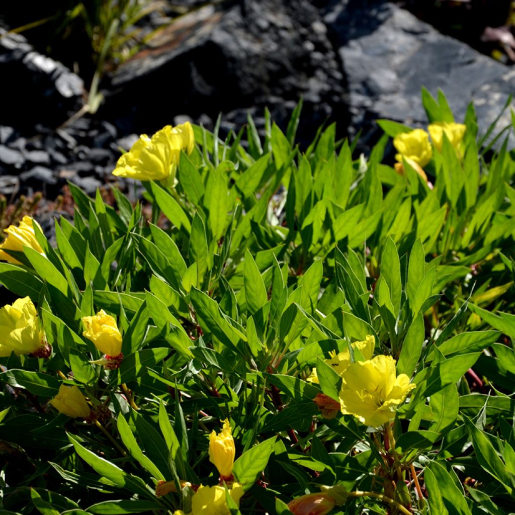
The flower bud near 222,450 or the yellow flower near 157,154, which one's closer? flower bud
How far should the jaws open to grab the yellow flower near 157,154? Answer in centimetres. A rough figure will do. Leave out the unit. 6
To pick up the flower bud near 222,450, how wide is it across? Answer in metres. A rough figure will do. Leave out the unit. 0.02
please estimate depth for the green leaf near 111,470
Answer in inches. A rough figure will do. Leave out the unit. 30
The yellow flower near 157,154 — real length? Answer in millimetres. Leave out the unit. 94
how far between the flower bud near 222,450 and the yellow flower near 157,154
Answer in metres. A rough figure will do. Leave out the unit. 0.40
